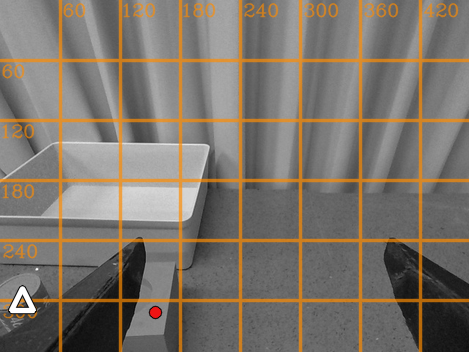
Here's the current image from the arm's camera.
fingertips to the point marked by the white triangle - 311 millimetres.
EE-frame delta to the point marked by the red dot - Left 87 millimetres / down 187 millimetres / forward 107 millimetres.
